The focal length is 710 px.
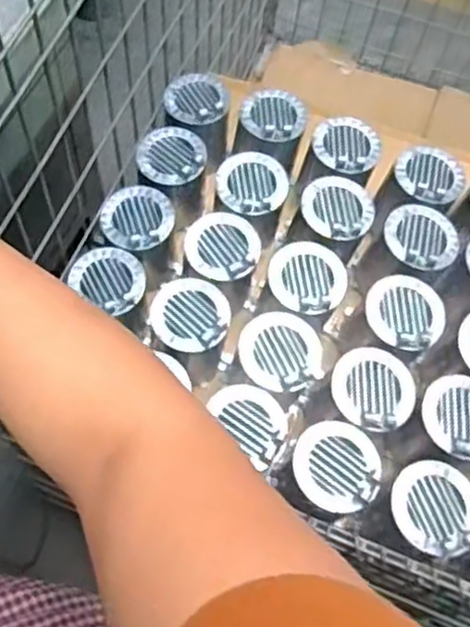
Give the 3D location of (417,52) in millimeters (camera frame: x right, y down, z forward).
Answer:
(363, -521, 1395)

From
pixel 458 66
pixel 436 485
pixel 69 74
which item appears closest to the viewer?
pixel 69 74

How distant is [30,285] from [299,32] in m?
1.249

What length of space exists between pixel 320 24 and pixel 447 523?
1053 millimetres

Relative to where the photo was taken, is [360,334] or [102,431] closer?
[102,431]

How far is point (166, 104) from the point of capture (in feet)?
2.932

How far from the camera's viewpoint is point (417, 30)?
1350 millimetres

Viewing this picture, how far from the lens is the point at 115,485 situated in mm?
309

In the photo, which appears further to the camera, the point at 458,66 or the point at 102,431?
the point at 458,66

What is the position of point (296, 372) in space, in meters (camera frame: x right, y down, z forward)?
(0.063, 0.060, 0.758)

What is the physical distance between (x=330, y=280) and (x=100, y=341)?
0.496 metres

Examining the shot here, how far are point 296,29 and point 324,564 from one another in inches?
53.90

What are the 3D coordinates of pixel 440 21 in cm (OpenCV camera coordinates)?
(38.6, -54.8, 131.2)

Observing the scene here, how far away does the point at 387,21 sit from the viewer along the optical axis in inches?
53.37

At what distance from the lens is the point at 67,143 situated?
0.680 metres

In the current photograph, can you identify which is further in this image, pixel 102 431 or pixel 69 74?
pixel 69 74

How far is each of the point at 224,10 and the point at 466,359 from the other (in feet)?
2.065

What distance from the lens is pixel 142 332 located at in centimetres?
85.5

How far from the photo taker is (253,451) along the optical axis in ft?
2.388

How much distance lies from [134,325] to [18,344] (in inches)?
19.68

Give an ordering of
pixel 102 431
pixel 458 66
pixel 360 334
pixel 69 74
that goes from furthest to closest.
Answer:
pixel 458 66 > pixel 360 334 > pixel 69 74 > pixel 102 431

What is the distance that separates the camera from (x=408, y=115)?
137.2 cm

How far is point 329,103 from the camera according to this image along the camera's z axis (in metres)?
1.339
